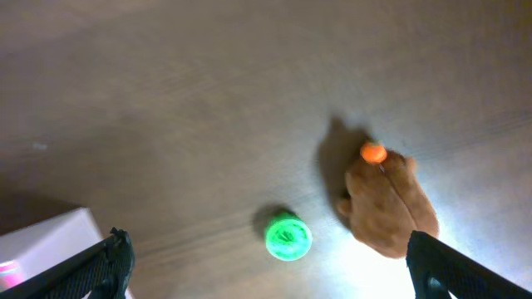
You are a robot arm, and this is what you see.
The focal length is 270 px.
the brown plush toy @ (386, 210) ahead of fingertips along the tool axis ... 14.4 cm.
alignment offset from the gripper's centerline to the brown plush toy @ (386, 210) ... 12.0 cm to the right; 9.4 cm down.
